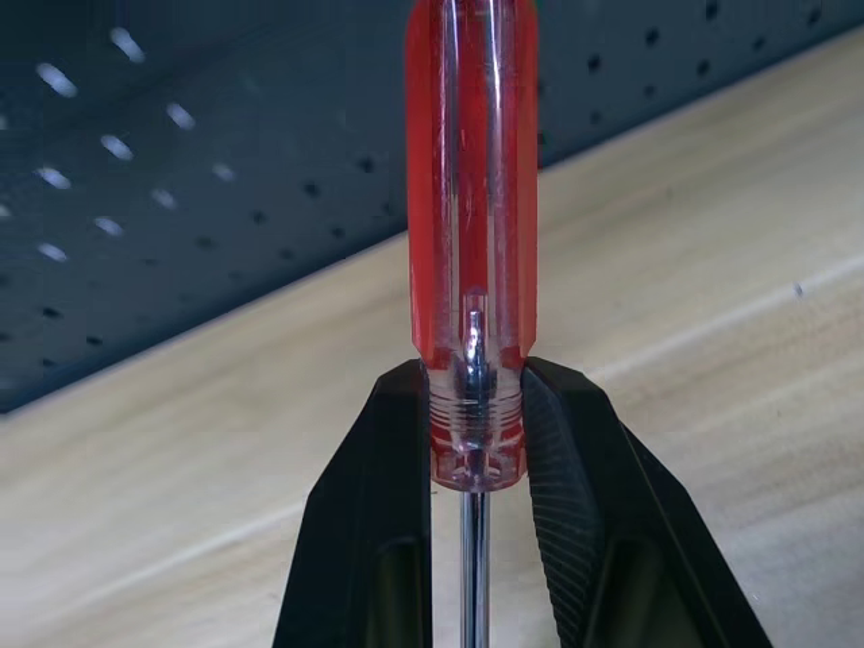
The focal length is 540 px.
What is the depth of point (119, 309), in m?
0.248
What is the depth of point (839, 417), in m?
0.154
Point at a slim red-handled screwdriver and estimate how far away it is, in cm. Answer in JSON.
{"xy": [469, 47], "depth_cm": 8.3}
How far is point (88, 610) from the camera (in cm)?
19.9
